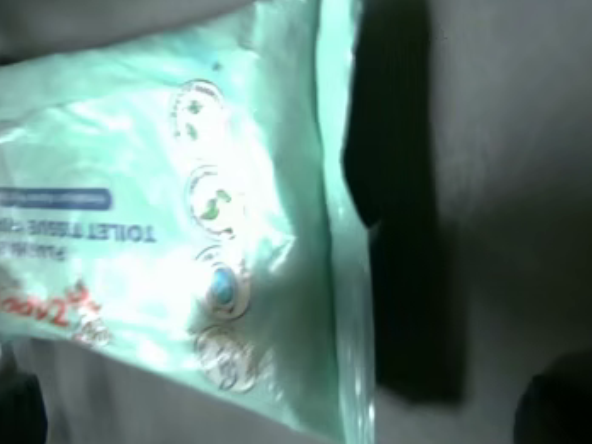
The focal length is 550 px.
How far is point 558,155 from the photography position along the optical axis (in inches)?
3.43

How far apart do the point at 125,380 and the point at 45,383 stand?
43 mm

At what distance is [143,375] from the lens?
0.158 m

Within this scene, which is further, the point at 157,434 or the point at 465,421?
the point at 157,434

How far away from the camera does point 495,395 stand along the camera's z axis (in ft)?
0.334

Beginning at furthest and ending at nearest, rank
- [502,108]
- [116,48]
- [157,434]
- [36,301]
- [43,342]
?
[43,342] > [157,434] > [36,301] > [116,48] > [502,108]

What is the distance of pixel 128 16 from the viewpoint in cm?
12.5

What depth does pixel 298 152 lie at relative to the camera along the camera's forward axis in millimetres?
94

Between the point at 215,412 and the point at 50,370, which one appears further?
the point at 50,370

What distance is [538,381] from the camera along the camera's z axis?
0.092 m

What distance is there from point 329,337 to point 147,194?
0.046 m

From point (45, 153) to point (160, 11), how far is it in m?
0.043

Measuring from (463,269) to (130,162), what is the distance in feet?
0.225

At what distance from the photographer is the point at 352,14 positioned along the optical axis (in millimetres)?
88

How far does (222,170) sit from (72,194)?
0.043m

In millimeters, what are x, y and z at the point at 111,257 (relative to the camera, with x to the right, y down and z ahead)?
(-40, 8, 119)

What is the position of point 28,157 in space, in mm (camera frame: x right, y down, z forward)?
(-65, -16, 131)

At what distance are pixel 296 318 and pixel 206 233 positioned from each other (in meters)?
0.024

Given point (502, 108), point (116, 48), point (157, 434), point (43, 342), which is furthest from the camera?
point (43, 342)

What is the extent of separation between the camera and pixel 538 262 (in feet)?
0.305

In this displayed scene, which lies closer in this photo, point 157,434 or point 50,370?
point 157,434

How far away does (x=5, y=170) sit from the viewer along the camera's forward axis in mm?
135

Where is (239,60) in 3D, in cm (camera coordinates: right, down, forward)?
(-1.0, -2.8, 9.4)
